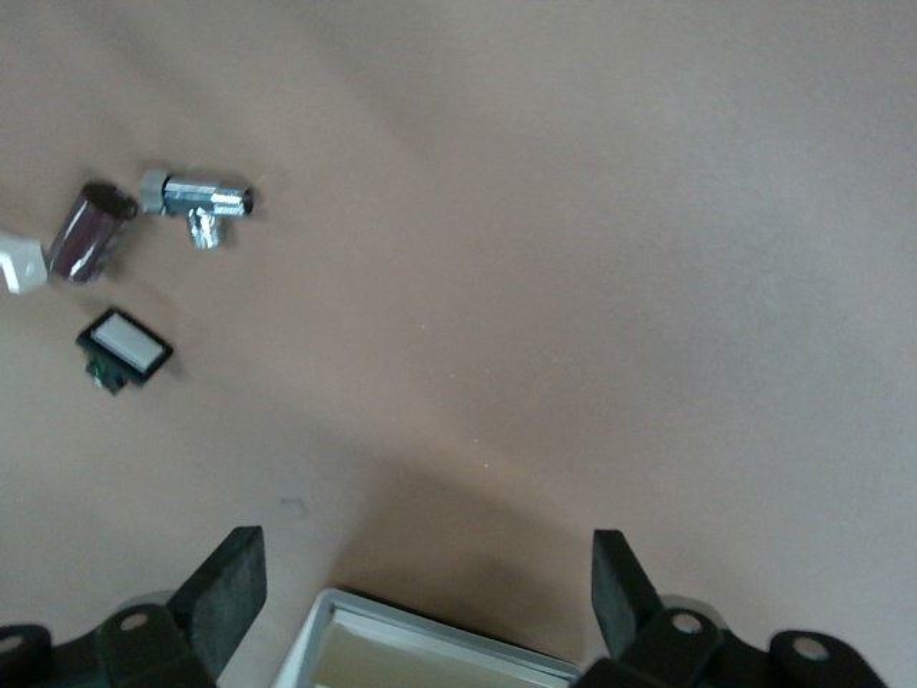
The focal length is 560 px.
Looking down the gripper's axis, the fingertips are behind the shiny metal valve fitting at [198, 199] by 15.5 centimetres.
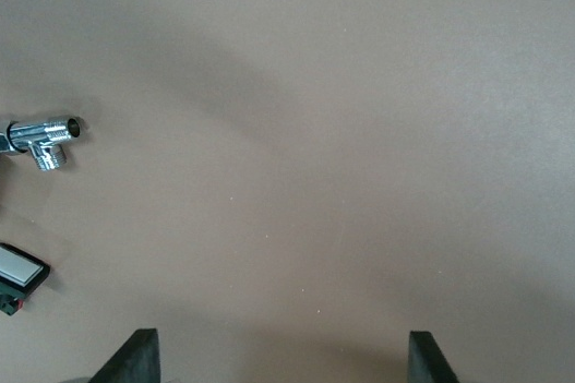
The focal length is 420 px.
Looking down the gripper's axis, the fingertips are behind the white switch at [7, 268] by 18.4 centimetres.
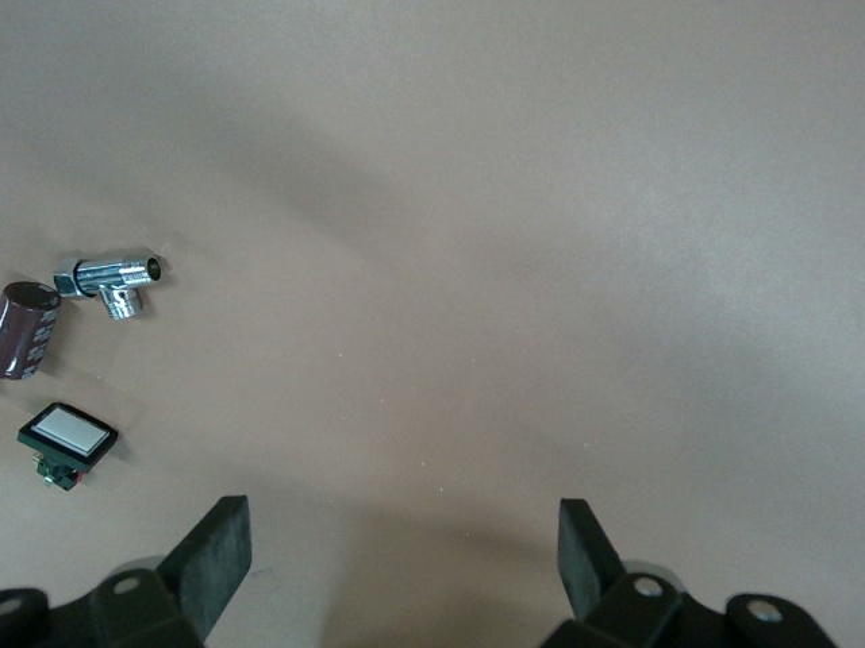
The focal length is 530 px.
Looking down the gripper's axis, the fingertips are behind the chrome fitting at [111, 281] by 16.0 centimetres.
